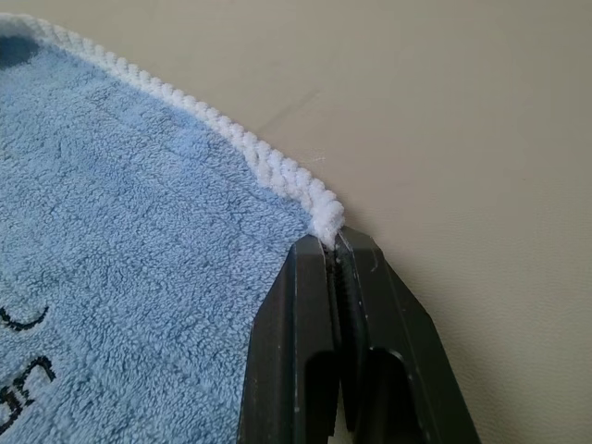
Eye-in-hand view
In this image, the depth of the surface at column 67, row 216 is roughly 11 cm.
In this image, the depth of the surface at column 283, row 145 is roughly 12 cm.
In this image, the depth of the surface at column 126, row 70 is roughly 14 cm.
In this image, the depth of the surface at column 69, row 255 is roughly 10 cm.
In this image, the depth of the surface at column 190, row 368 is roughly 8 cm.
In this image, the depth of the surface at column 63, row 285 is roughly 10 cm.
